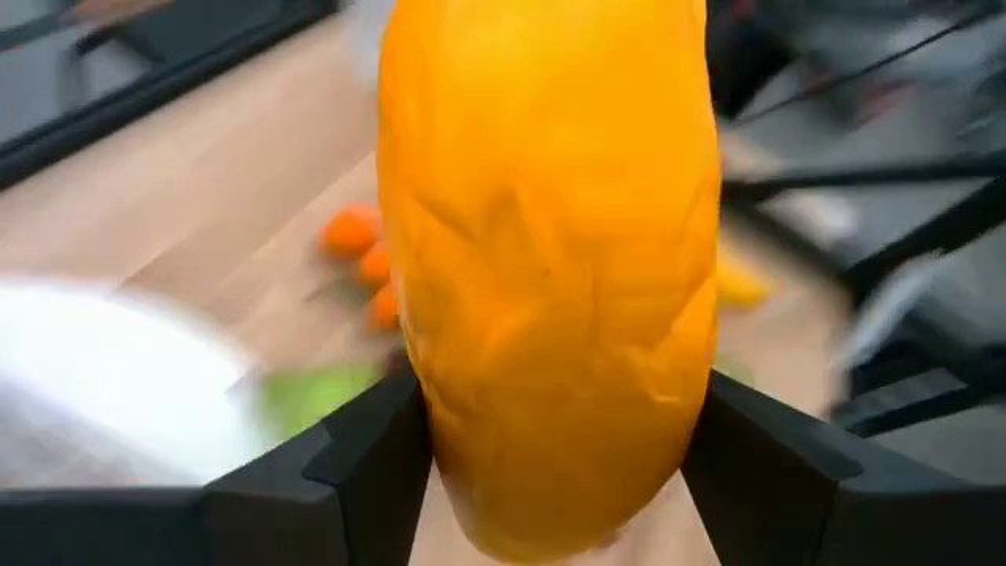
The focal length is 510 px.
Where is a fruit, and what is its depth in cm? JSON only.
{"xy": [550, 156], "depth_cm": 6.5}
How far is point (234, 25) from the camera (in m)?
0.509
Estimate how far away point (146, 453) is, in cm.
31.4
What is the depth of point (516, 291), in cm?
7.0
